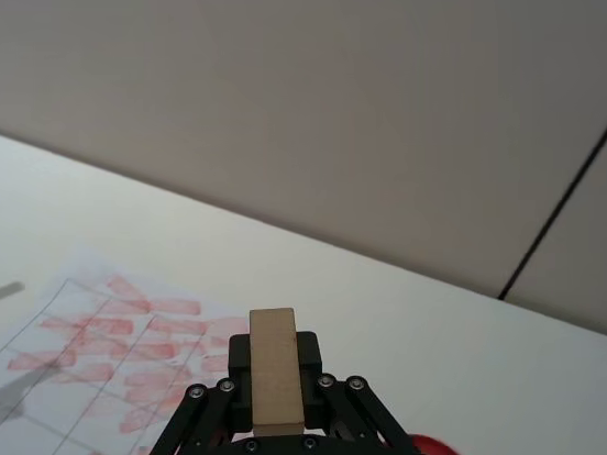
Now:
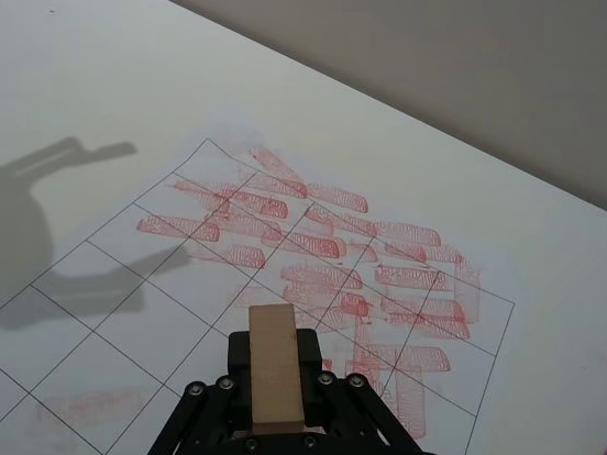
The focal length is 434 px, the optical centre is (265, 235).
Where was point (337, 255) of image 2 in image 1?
[172, 355]
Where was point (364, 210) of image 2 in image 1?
[197, 312]
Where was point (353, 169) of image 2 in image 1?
[189, 280]
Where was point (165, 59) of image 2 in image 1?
[36, 217]
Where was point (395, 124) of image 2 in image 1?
[227, 234]
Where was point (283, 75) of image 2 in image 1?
[135, 210]
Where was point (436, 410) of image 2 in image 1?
out of view
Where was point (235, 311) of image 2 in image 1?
[87, 420]
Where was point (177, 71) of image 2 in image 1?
[46, 226]
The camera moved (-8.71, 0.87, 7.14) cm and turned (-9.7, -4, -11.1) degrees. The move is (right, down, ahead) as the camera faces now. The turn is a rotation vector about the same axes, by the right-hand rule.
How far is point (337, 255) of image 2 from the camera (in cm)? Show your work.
Match in image 1: (172, 355)
Lens distortion: small
Without the rotation = (172, 355) rotated by (9.7, 4, 11.1) degrees = (192, 262)
Shift in x = 192 − 337 = -145 px
Pixels from centre = 192 − 265 = -73 px
Depth = (focal length × move right − pixels from centre × move ahead) ÷ shift = (434 × (-8.71) − (-73) × 7.14) ÷ (-145) = (-3780.14 − (-521.22)) ÷ (-145) = -3258.92 ÷ (-145) = 22.5 cm
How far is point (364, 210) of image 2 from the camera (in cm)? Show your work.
Match in image 1: (197, 312)
Lens distortion: small
Without the rotation = (197, 312) rotated by (9.7, 4, 11.1) degrees = (222, 227)
Shift in x = 222 − 364 = -142 px
Pixels from centre = 222 − 265 = -43 px
Depth = (focal length × move right − pixels from centre × move ahead) ÷ shift = (434 × (-8.71) − (-43) × 7.14) ÷ (-142) = (-3780.14 − (-307.02)) ÷ (-142) = -3473.12 ÷ (-142) = 24.5 cm
